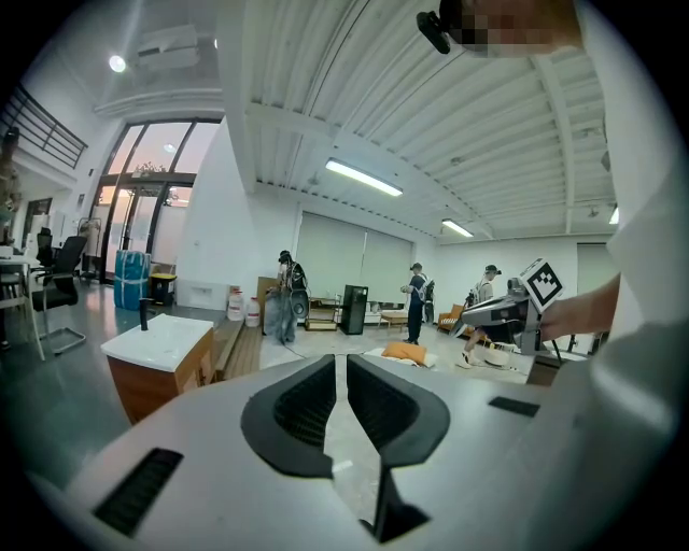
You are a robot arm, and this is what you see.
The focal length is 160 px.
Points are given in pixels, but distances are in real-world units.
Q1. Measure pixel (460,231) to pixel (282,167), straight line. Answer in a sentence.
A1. The real-world distance between pixel (460,231) and pixel (282,167) is approximately 12.9 feet.

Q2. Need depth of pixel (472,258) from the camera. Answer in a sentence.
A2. From where the picture was taken, pixel (472,258) is about 13.8 feet away.

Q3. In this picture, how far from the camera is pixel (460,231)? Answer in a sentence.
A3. Looking through the camera, pixel (460,231) is about 10.5 feet away.

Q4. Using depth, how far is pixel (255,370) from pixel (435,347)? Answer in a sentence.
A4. Pixel (255,370) and pixel (435,347) are 10.9 feet apart.

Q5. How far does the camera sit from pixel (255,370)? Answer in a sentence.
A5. The depth of pixel (255,370) is 4.8 feet.

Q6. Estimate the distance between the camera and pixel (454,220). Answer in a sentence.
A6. The range from the camera to pixel (454,220) is 11.3 feet.

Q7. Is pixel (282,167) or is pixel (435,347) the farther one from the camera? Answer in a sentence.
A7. Comparing pixel (282,167) with pixel (435,347), the object at greater depth is pixel (435,347).

